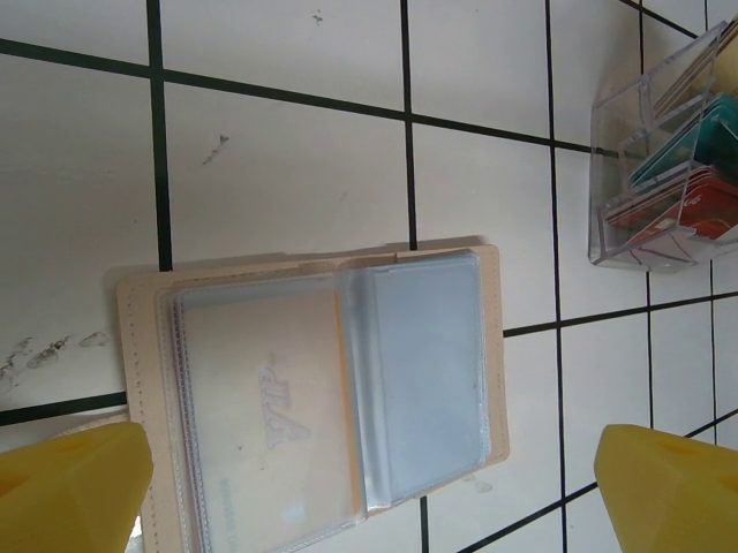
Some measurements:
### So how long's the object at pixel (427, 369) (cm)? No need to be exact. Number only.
10

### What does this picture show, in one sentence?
An open tan card holder with clear plastic sleeves lies on a white tiled surface, with a clear container of colourful cards nearby and two yellow gripper fingers at the bottom edges.

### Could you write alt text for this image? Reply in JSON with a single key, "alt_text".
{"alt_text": "Open tan card holder with clear sleeves on white tiles, beside a clear container of cards, seen between two yellow gripper fingers"}

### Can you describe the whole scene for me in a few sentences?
The camera looks down on a white tiled surface with dark grout lines and a few dark smudges. A tan card holder lies open with clear plastic sleeves, and a clear plastic container holding red, teal and pale cards sits at the upper right. Two yellow gripper fingers poke in from the lower corners.

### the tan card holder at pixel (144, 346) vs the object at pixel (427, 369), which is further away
object at pixel (427, 369)

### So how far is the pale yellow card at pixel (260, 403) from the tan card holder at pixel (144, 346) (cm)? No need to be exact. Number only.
4

